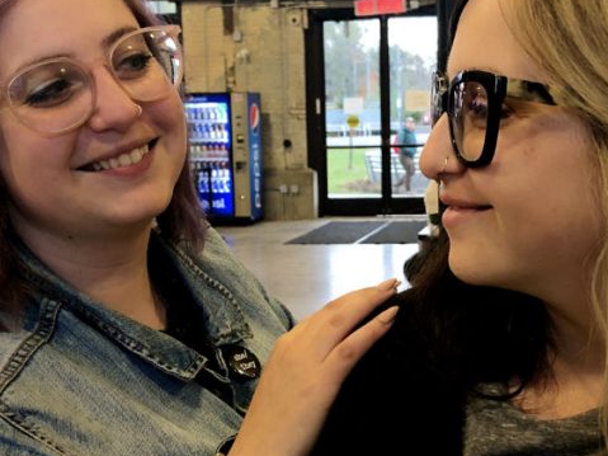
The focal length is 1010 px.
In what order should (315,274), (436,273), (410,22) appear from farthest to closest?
(410,22)
(315,274)
(436,273)

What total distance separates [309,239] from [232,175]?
7.76 feet

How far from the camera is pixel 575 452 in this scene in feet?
3.60

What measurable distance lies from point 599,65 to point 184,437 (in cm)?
73

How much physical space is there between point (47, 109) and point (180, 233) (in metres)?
0.46

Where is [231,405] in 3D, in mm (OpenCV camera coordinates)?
(-106, 263, 1497)

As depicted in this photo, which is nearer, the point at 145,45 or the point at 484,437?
the point at 484,437

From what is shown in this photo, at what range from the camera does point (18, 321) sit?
1.29 meters

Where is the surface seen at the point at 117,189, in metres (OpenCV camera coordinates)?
(-0.25, -0.05, 1.37)

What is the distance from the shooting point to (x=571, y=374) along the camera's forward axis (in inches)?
46.5

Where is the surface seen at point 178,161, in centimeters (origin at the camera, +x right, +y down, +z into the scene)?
(-18, -9, 148)

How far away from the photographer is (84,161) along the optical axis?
134 cm

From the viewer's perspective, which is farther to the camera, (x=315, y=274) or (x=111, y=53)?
(x=315, y=274)

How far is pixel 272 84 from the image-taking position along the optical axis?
565 inches

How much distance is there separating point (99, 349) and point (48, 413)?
0.17 m

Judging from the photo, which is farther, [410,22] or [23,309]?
[410,22]

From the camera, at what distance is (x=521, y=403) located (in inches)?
46.0

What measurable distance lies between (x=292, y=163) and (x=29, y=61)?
13.2m

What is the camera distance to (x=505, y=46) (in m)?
1.02

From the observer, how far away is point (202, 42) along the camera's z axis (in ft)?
47.1

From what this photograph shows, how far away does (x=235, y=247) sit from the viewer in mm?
11687

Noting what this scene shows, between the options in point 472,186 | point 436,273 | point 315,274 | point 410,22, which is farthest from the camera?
point 410,22

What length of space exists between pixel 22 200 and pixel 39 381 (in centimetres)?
27
